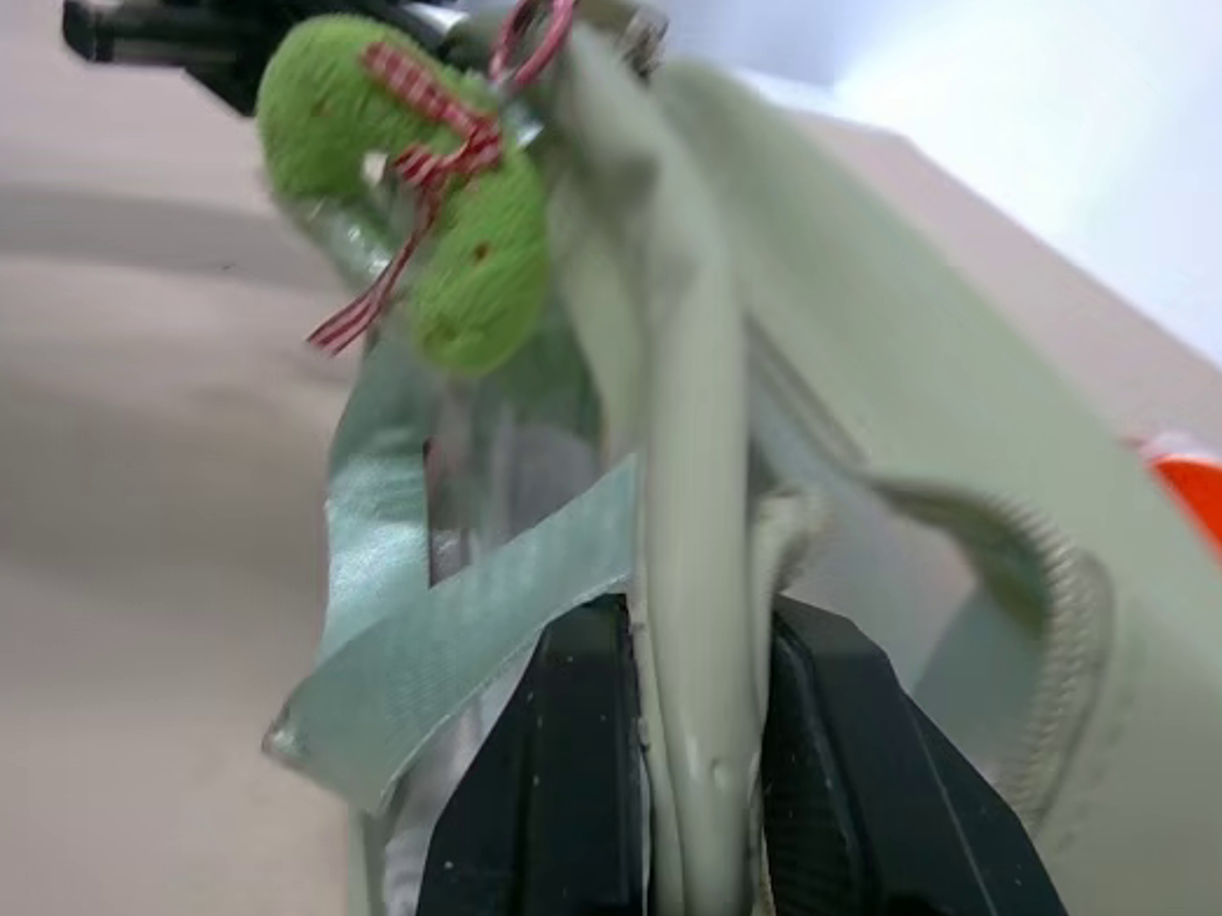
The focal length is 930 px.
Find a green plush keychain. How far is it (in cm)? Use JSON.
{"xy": [353, 89], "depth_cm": 16.4}
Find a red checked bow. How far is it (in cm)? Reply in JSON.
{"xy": [426, 171], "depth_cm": 15.5}
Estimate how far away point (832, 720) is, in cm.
6.9
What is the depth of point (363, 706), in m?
0.121
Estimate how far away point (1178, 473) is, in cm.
37.5
